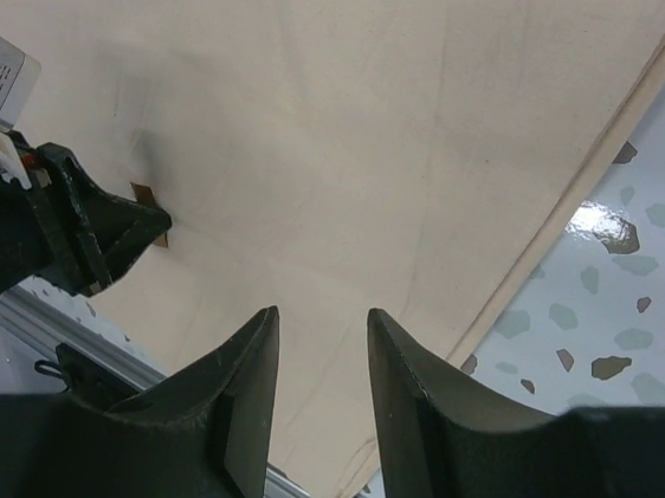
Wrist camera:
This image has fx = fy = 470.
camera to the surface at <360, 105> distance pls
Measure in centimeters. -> 24.9 cm from the camera.
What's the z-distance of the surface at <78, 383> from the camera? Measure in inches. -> The depth is 21.6 in.
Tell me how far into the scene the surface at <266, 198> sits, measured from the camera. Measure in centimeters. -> Depth: 30.9 cm.
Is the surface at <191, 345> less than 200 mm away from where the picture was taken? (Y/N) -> N
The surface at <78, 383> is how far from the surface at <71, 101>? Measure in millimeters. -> I get 340 mm.
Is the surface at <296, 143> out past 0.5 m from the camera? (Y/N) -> N
